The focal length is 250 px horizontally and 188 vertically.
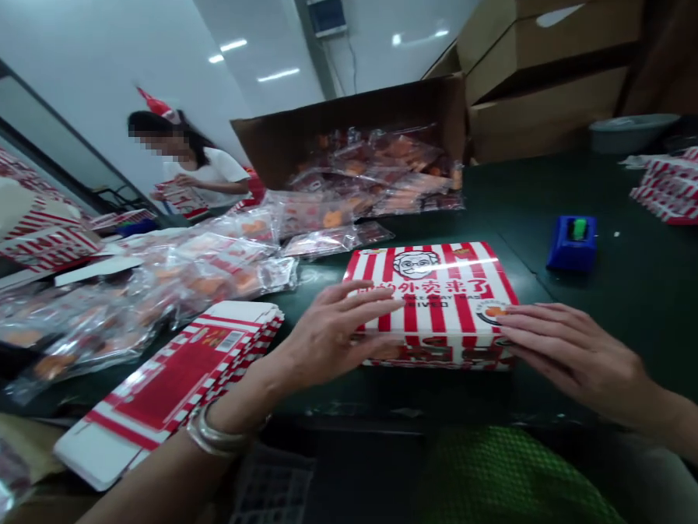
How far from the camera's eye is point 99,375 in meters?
0.48

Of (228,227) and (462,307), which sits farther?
(228,227)

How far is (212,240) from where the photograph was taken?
0.74m

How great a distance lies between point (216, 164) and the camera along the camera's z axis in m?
1.31

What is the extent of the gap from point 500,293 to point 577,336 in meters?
0.08

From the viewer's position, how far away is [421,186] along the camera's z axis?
0.74m

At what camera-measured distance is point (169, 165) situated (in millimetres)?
1310

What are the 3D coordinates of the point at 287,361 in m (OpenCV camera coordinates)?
(-0.051, 0.110, 0.210)

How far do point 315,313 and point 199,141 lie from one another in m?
1.54

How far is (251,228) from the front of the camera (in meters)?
0.76

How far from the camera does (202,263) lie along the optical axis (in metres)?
0.61

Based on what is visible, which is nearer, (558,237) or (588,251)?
(588,251)

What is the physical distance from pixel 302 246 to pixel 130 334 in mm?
430

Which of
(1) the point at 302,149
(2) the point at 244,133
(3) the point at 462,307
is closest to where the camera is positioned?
(3) the point at 462,307

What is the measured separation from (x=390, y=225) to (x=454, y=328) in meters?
0.64

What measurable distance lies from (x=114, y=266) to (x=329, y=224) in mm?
749

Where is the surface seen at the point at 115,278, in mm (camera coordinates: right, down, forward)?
(-733, 71, 816)

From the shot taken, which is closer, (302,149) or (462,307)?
(462,307)

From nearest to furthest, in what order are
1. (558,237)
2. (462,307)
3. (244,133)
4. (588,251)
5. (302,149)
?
(462,307) → (588,251) → (558,237) → (244,133) → (302,149)

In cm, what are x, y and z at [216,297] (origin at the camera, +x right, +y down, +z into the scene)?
(-28.2, 10.0, 54.1)

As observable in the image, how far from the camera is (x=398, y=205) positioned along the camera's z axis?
77.9 centimetres

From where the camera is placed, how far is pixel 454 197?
0.77m

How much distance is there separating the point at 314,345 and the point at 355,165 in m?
0.90
